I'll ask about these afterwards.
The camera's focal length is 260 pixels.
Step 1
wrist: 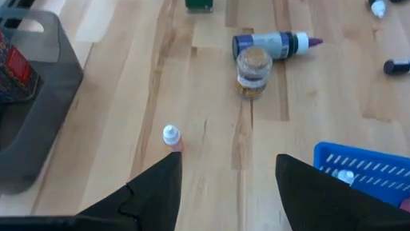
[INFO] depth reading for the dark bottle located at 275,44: 12.9 in.
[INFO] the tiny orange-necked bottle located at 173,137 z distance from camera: 10.3 in.
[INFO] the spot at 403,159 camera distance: 8.8 in.
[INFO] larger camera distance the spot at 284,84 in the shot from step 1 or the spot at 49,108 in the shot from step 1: The spot at 284,84 in the shot from step 1.
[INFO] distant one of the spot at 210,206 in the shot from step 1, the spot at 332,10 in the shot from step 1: The spot at 332,10 in the shot from step 1.
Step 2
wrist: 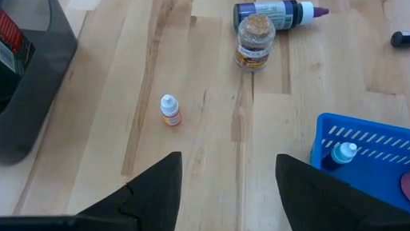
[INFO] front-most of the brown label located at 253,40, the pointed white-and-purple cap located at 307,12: The brown label.
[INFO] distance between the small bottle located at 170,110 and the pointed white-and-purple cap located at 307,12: 8.4 in.
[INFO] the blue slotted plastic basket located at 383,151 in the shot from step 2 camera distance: 9.6 in.
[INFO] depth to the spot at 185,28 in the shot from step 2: 13.5 in.
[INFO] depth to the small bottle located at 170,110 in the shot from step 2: 10.0 in.
